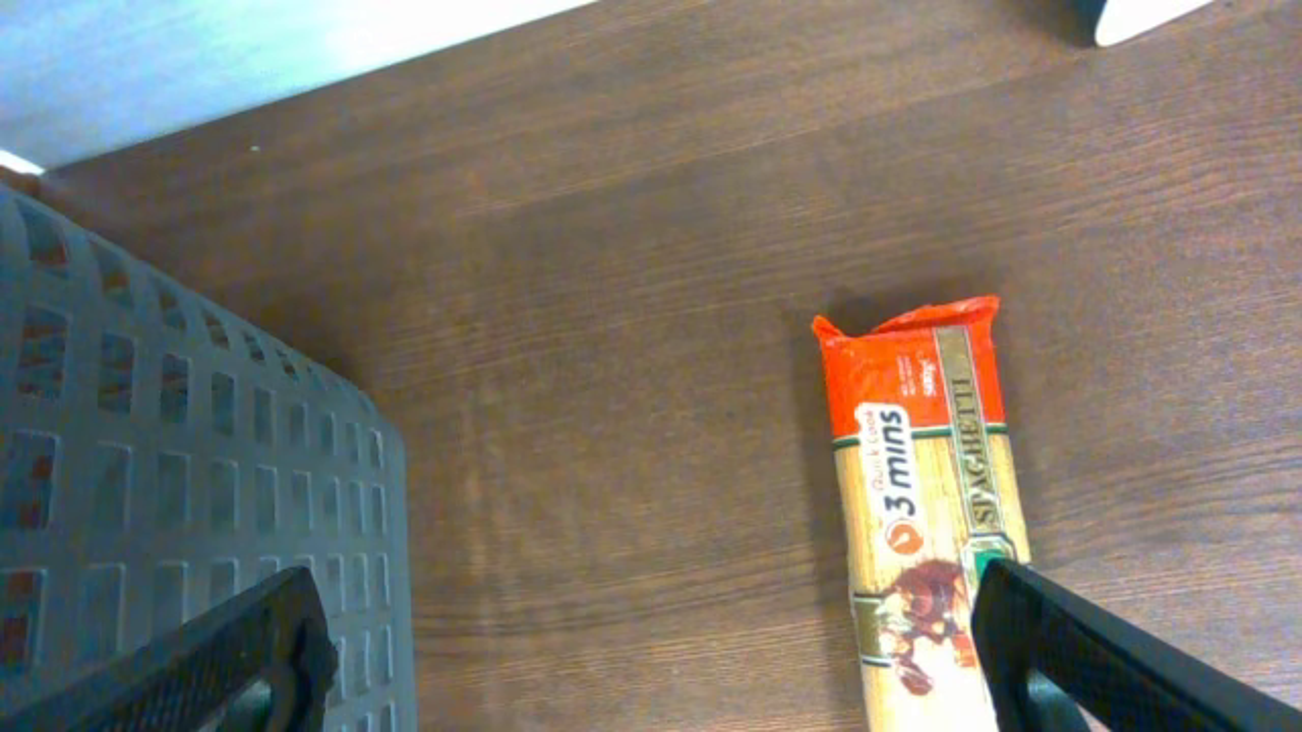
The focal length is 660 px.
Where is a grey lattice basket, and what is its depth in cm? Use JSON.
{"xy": [206, 460], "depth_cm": 23.2}
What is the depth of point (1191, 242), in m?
0.35
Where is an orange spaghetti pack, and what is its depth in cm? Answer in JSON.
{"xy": [916, 399], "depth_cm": 32.5}
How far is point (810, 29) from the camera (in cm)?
43.2
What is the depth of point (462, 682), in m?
0.37
